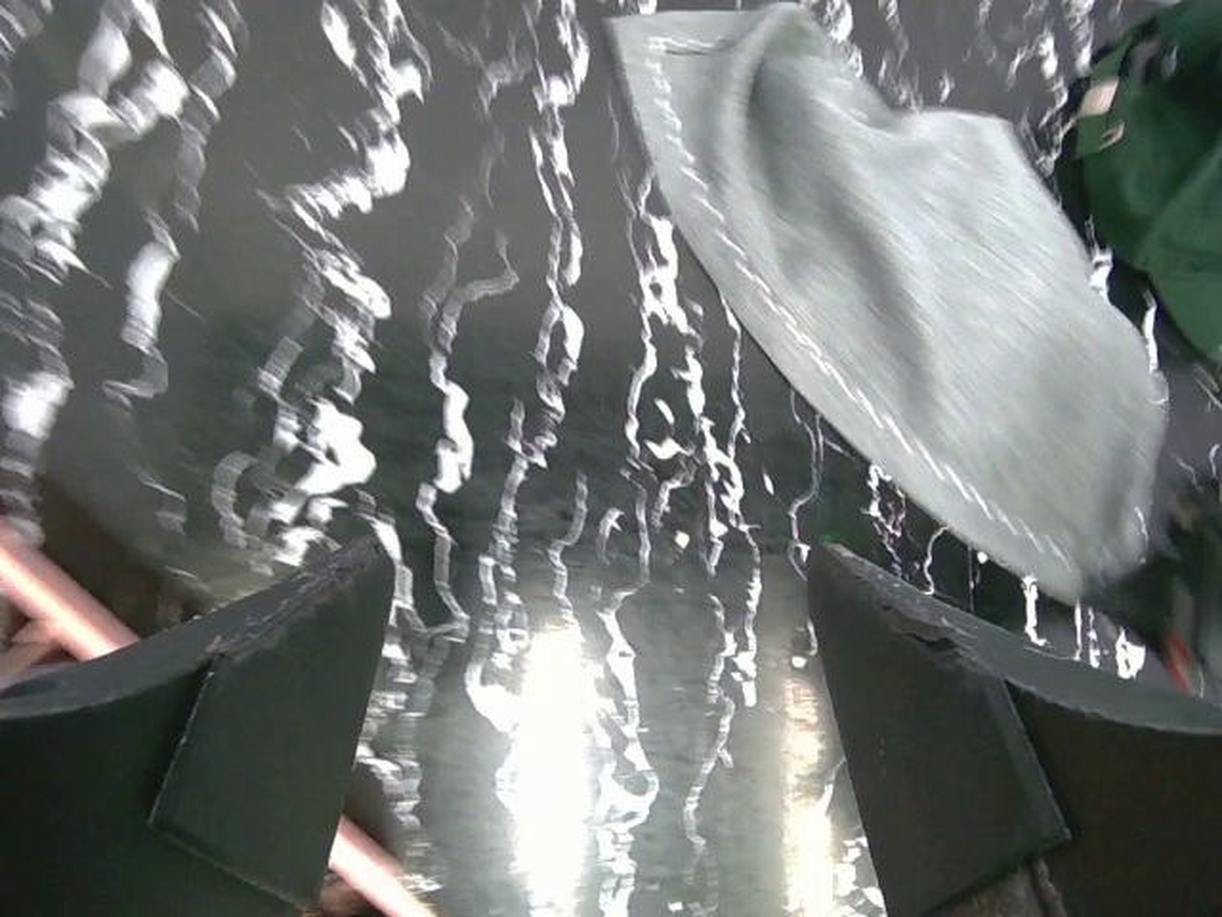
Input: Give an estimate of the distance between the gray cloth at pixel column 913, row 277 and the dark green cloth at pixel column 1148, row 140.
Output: 20.8 cm
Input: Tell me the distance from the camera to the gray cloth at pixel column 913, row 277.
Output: 43.6 cm
